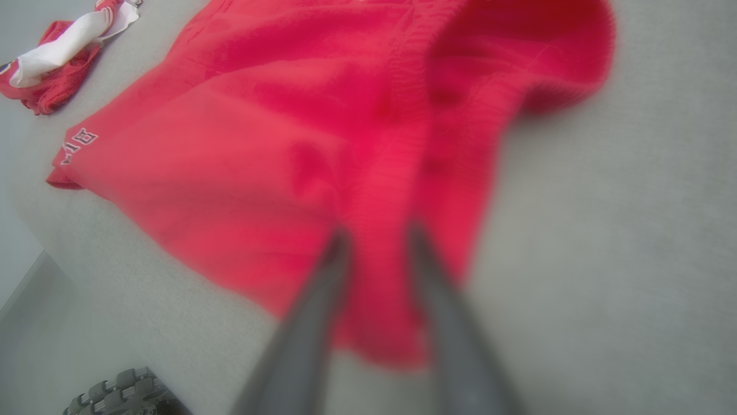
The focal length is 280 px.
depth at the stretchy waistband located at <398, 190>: 4.1 inches
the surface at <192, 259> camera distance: 5.3 inches
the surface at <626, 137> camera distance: 4.5 inches
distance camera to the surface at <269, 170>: 4.5 inches
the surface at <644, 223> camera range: 3.9 inches
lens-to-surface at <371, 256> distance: 3.9 inches
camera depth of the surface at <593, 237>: 4.1 inches
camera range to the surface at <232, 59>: 6.1 inches
